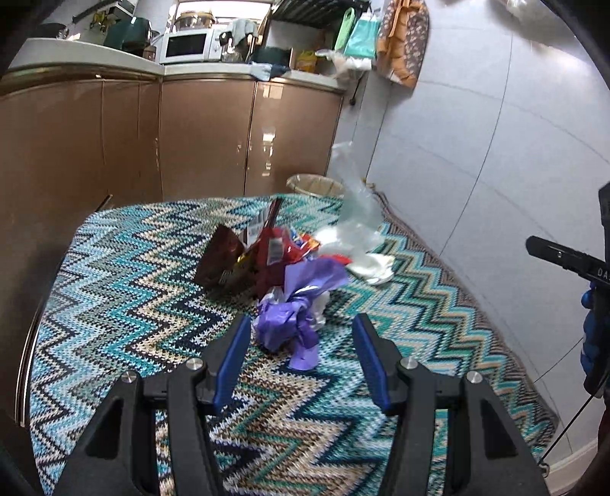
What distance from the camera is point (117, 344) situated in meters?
0.15

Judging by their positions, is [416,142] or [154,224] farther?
[416,142]

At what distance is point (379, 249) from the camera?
35.8cm

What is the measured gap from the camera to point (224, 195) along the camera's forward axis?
1.19 m

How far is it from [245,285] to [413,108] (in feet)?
3.31

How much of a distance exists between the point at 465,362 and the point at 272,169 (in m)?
1.19

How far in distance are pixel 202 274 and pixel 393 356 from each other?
0.18m

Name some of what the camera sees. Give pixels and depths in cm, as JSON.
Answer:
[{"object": "purple wrapper", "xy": [296, 317], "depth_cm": 17.7}]

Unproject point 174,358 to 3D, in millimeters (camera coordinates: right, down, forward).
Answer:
(-110, 86, 165)

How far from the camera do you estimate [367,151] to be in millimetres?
1075

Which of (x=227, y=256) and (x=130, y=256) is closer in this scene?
(x=227, y=256)

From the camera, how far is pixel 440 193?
745 millimetres

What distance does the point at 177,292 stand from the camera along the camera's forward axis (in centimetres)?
22.0

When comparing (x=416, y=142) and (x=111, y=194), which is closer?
(x=111, y=194)

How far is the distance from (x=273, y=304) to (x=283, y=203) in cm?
25.6

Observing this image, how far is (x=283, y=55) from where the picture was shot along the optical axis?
842 millimetres

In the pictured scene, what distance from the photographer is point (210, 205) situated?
35.4 centimetres

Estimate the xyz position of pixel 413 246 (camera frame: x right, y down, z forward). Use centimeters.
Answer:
(19.7, -1.9, 38.3)
